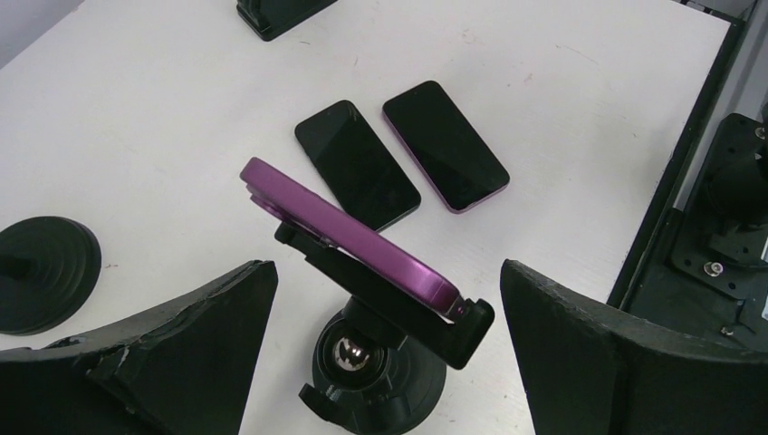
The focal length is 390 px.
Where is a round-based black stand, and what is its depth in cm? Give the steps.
Pixel: (49, 246)
Edge pixels: (50, 217), (50, 328)
Size in the image = 328 - 217 = 111 px
Actual size ≈ 10.7 cm
Depth = focal length · actual size / size in the image = 390 · 10.7 / 111 = 37.6 cm
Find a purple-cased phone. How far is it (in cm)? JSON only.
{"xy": [281, 195], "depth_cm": 10.4}
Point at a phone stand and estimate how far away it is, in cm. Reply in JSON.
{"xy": [388, 346], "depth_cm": 14.8}
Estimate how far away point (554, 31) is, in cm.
46.0
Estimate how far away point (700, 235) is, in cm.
36.7
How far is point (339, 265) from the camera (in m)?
0.150
